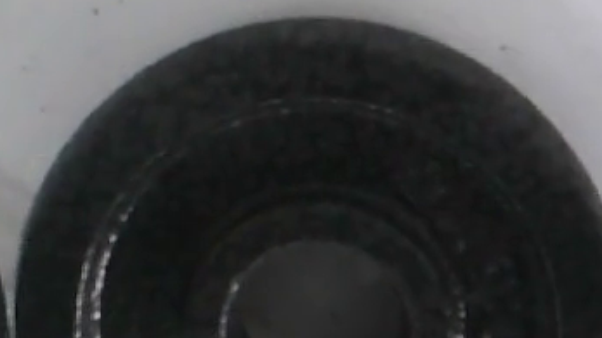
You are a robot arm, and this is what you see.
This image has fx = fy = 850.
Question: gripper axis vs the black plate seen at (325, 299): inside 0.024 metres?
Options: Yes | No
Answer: Yes

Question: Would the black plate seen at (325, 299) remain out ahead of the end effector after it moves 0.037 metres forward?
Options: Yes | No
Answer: No

